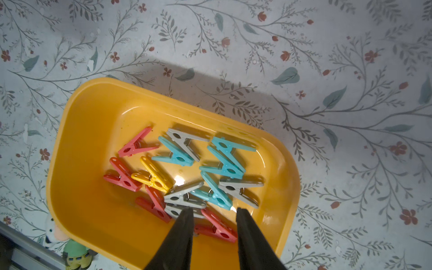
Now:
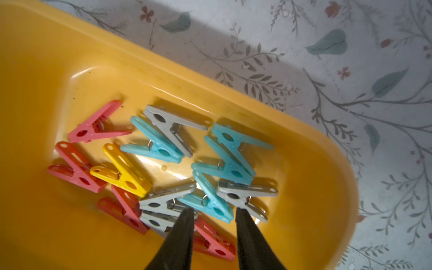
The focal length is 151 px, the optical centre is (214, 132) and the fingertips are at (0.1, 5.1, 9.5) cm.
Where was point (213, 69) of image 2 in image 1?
[210, 101]
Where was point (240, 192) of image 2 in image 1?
[235, 184]
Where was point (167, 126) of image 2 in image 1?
[182, 140]
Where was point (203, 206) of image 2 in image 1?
[209, 197]
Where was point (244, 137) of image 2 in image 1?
[234, 144]
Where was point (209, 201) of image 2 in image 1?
[213, 193]
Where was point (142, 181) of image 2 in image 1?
[165, 181]
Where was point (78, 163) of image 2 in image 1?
[123, 171]
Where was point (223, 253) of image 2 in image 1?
[227, 236]
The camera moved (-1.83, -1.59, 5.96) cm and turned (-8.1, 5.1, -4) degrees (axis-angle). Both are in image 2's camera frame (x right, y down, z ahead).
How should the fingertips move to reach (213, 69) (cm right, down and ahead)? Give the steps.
Same point in image 1: (210, 101)
Lens distortion: small, but non-square pixels can throw off triangulation
Depth ≈ 13.7 cm
Right of the camera ≈ 0.0 cm
Down from the camera ≈ -5.3 cm
From the fingertips = (right, down, depth) - fingertips = (0.0, -5.3, 13.7) - (0.1, 5.1, 9.5) = (-0.1, -10.4, 4.2) cm
Between the fingers? no
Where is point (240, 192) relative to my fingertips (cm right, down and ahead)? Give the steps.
Same point in image 1: (235, 184)
Lens distortion: small
Without the rotation = (235, 184) rotated by (8.1, -5.1, 4) degrees = (218, 162)
Shift in y = 162 - 192 = -30 px
Pixels from centre = 162 - 132 = 30 px
Depth = (focal length * move down - pixels from centre * move ahead) / shift = (151 * (-1.59) - 30 * 5.96) / (-30) = (-240.09 - 178.8) / (-30) = -418.89 / (-30) = 14.0 cm
Right of the camera ≈ 2.5 cm
Down from the camera ≈ 5.2 cm
From the fingertips = (right, down, depth) - fingertips = (2.5, 5.2, 14.0) - (0.1, 5.1, 9.5) = (2.4, 0.1, 4.5) cm
Between the fingers? no
